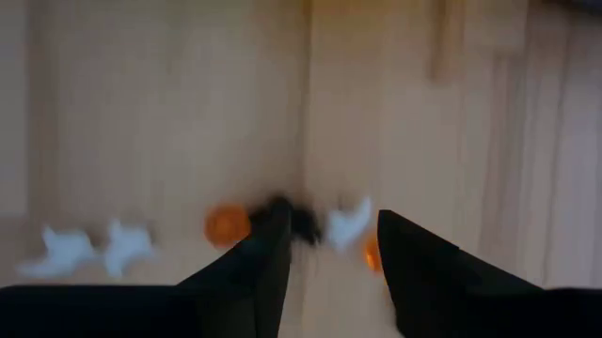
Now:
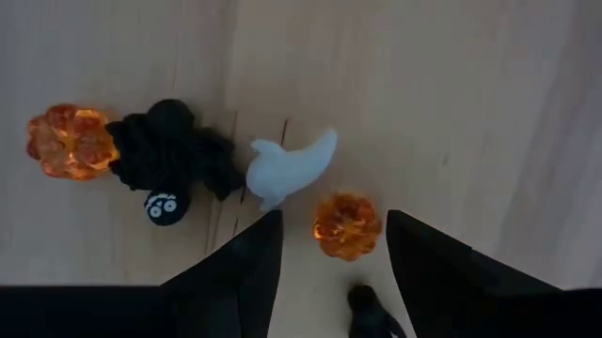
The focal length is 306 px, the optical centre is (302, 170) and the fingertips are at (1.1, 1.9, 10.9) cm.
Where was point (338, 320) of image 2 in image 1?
[383, 317]
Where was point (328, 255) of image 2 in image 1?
[375, 274]
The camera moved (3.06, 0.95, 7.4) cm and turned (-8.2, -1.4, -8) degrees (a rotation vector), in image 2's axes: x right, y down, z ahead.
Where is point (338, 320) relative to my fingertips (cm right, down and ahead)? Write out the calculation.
In image 1: (383, 317)
Lens distortion: small
Corrected for the turn = (383, 317) rotated by (8.2, 1.4, 8) degrees = (369, 277)
Parallax in y = 277 - 320 = -43 px
Pixels from centre = 277 - 170 = 107 px
Depth = (focal length * move down - pixels from centre * move ahead) / parallax = (306 * 0.95 - 107 * 7.4) / (-43) = (290.7 - 791.8) / (-43) = -501.1 / (-43) = 11.7 cm
Right of the camera = (x - centre x) * depth / focal length = (338 - 302) * 11.7 / 306 = 1.4 cm
Down from the camera = (y - centre y) * depth / focal length = (320 - 170) * 11.7 / 306 = 5.7 cm
Offset = (right, down, depth) - fingertips = (1.4, 5.7, 11.7) - (1.1, 1.9, 10.9) = (0.3, 3.8, 0.8) cm
Between the fingers? no
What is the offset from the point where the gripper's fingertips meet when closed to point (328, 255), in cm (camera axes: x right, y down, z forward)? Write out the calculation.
In image 1: (375, 274)
Lens distortion: small
Corrected for the turn = (375, 274) rotated by (8.2, 1.4, 8) degrees = (368, 237)
Parallax in x = 368 - 328 = 40 px
Pixels from centre = 368 - 302 = 66 px
Depth = (focal length * move right - pixels from centre * move ahead) / parallax = (306 * 3.06 - 66 * 7.4) / 40 = (936.36 - 488.4) / 40 = 447.96 / 40 = 11.2 cm
Right of the camera = (x - centre x) * depth / focal length = (328 - 302) * 11.2 / 306 = 1.0 cm
Down from the camera = (y - centre y) * depth / focal length = (255 - 170) * 11.2 / 306 = 3.1 cm
Offset = (right, down, depth) - fingertips = (1.0, 3.1, 11.2) - (1.1, 1.9, 10.9) = (-0.1, 1.2, 0.3) cm
Between the fingers? maybe
